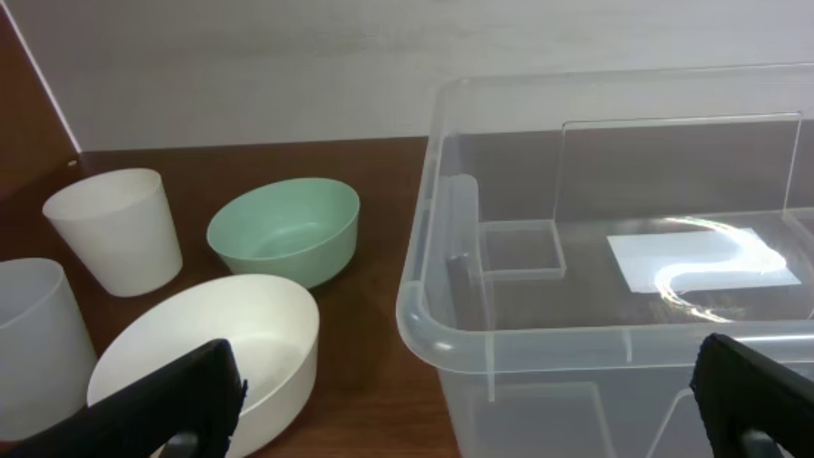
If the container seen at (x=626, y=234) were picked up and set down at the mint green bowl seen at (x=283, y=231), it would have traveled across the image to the left.
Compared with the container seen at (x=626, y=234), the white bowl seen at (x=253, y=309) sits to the left in the photo.
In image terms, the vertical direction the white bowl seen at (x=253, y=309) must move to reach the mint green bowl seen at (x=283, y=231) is up.
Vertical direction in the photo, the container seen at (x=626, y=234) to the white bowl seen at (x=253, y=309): down.
